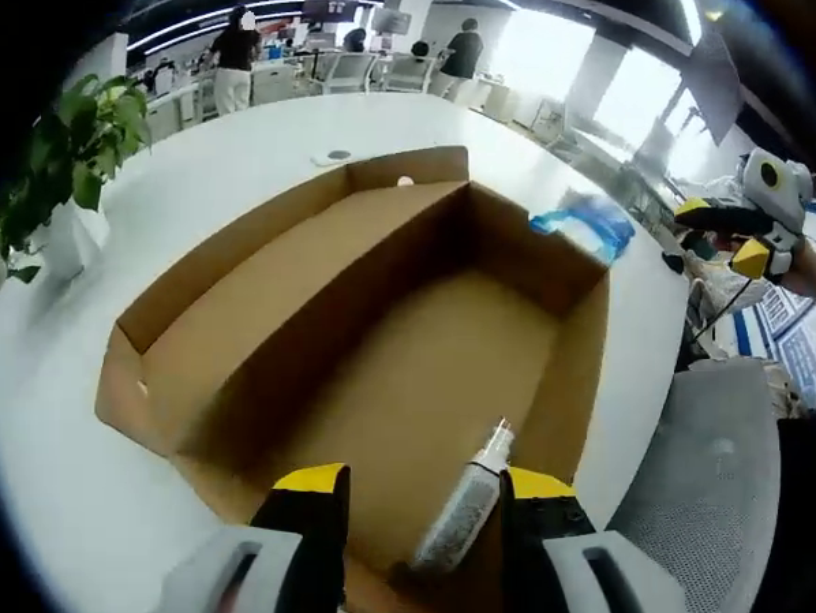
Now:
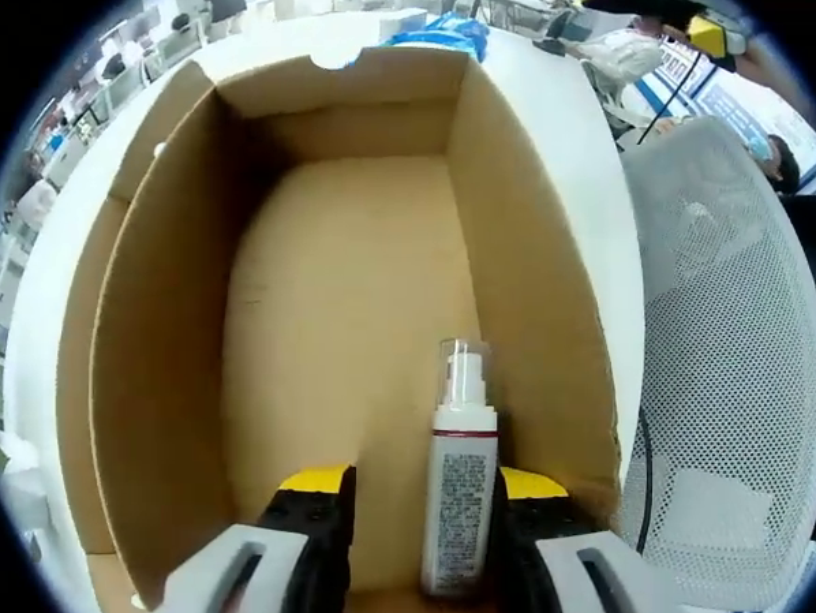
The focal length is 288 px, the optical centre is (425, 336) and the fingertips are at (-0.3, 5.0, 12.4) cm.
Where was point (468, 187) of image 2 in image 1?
[561, 354]
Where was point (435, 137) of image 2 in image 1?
[561, 307]
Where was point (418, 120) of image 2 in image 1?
[558, 290]
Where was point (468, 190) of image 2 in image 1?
[560, 356]
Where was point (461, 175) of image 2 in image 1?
[562, 344]
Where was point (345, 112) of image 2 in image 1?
[523, 258]
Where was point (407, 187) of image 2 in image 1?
[527, 328]
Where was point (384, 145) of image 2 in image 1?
[529, 292]
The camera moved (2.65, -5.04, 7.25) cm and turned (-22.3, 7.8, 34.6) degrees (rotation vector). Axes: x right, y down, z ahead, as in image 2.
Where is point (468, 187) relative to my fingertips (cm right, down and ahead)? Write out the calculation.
Same point in image 1: (561, 354)
Lens distortion: too large to triangulate
Depth: about 14.6 cm
Right of the camera: about 2.4 cm
Down from the camera: about -8.4 cm
Offset = (right, down, depth) - fingertips = (2.4, -8.4, 14.6) - (-0.3, 5.0, 12.4) = (2.7, -13.4, 2.2) cm
Would the fingertips close on that exact spot? no
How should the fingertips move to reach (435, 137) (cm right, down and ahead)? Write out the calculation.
Same point in image 1: (561, 307)
Lens distortion: too large to triangulate
Depth: about 16.6 cm
Right of the camera: about 0.7 cm
Down from the camera: about -13.9 cm
Offset = (right, down, depth) - fingertips = (0.7, -13.9, 16.6) - (-0.3, 5.0, 12.4) = (1.0, -18.9, 4.2) cm
Would the fingertips close on that exact spot? no
